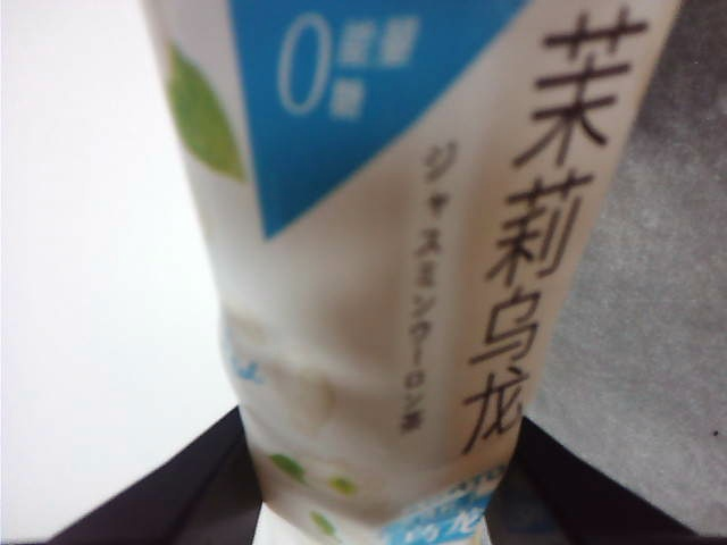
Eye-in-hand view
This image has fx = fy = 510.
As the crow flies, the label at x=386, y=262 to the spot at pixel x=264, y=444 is 0.045 m.
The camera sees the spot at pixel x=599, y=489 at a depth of 0.077 m.
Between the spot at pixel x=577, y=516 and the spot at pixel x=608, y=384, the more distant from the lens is the spot at pixel x=608, y=384.
